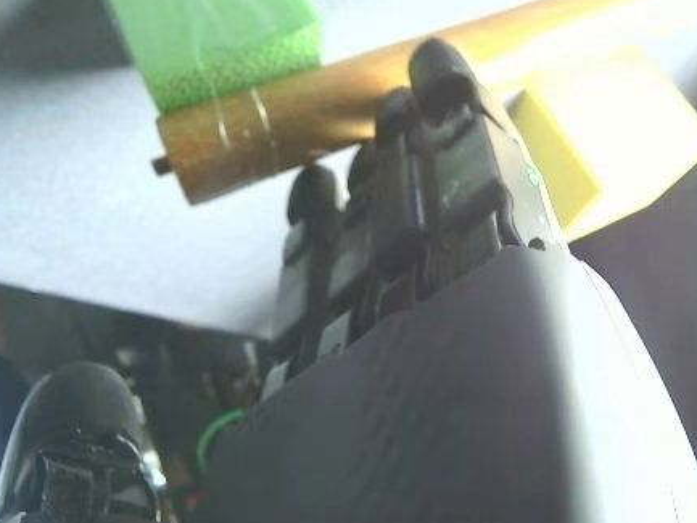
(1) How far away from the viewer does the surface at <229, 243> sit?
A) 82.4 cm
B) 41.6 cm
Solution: B) 41.6 cm
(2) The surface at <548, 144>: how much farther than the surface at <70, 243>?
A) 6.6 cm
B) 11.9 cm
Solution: A) 6.6 cm
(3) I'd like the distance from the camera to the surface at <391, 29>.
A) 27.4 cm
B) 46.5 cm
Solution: A) 27.4 cm
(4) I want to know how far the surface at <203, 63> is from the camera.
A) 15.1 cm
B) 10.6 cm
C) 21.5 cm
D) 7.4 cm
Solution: A) 15.1 cm
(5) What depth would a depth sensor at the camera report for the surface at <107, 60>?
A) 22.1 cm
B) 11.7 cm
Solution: A) 22.1 cm
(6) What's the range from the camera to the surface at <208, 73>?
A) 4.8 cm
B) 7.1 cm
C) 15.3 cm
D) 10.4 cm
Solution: C) 15.3 cm
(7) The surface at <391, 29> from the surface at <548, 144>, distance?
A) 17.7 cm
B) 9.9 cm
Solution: A) 17.7 cm
